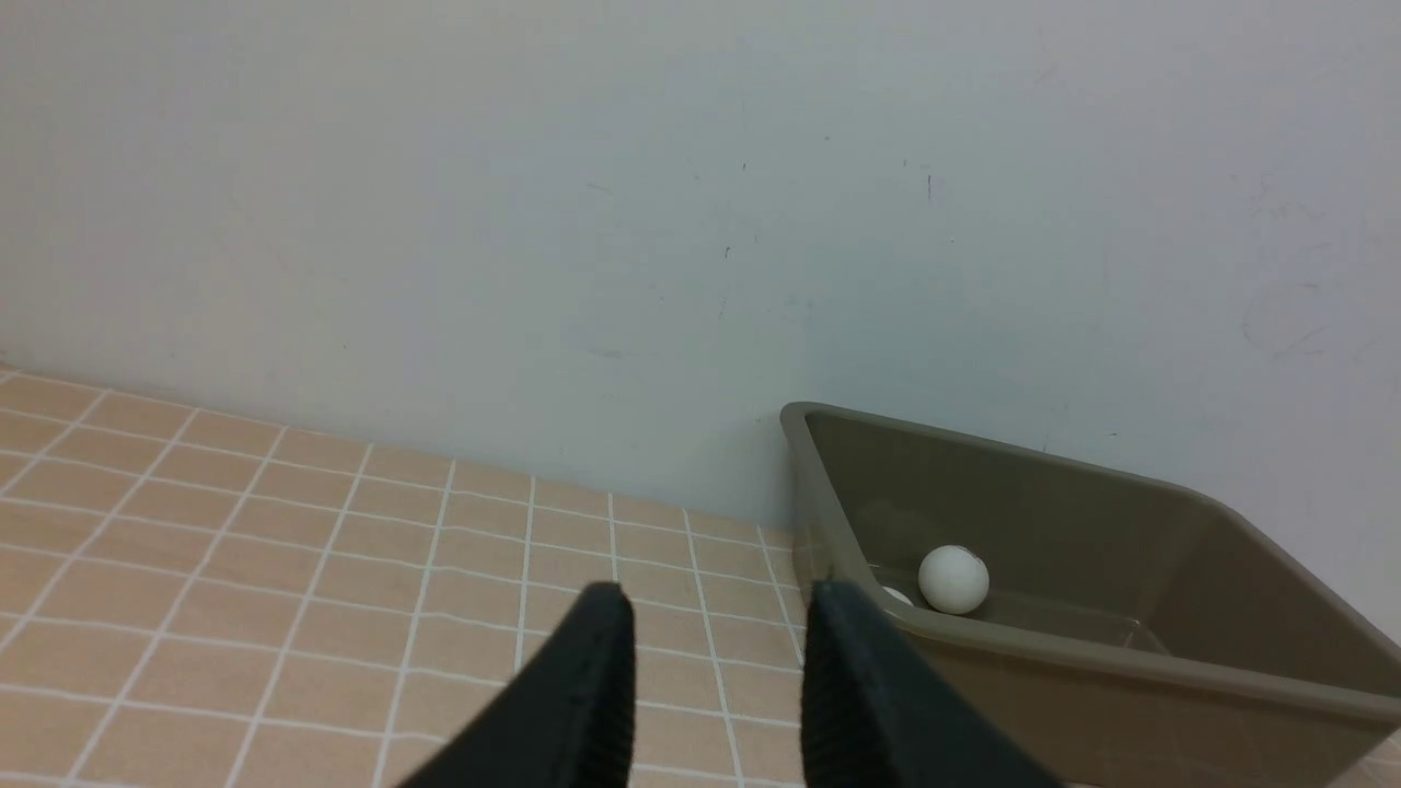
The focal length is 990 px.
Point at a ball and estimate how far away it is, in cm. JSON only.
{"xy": [950, 567], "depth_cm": 58.3}
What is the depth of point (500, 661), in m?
0.44
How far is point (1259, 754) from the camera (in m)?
0.46
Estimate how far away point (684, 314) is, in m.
0.58
